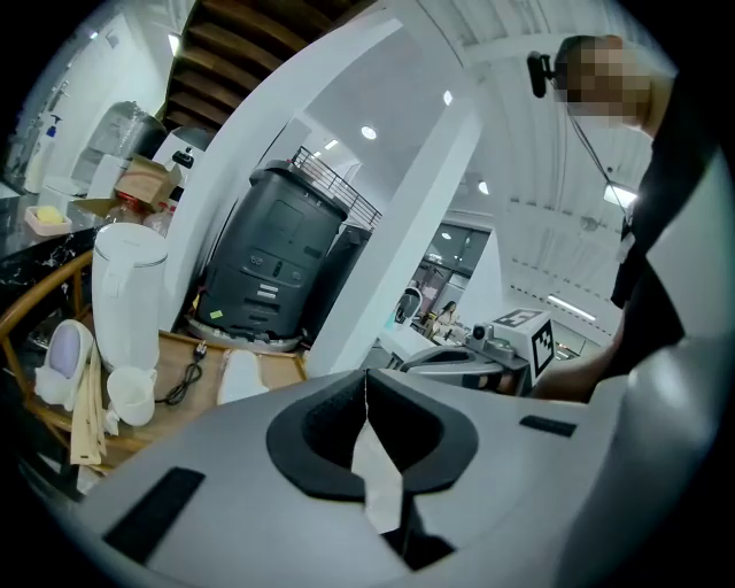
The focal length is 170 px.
[request] Of the spot at pixel <467, 279> and the spot at pixel <267, 317>, is the latter farther from the camera?
A. No
B. Yes
[reply] A.
[request] How far away from the viewer does the spot at pixel <340, 252> sit?
A. 83 cm
B. 131 cm
C. 53 cm
D. 34 cm
[reply] B.
[request] Which is closer to the camera if you compare the spot at pixel <526, 280> and the spot at pixel <277, 278>?
A. the spot at pixel <277, 278>
B. the spot at pixel <526, 280>
[reply] A.
[request] What's the camera's distance to the spot at pixel <489, 176>?
A. 491 cm
B. 90 cm
C. 158 cm
D. 279 cm
[reply] C.
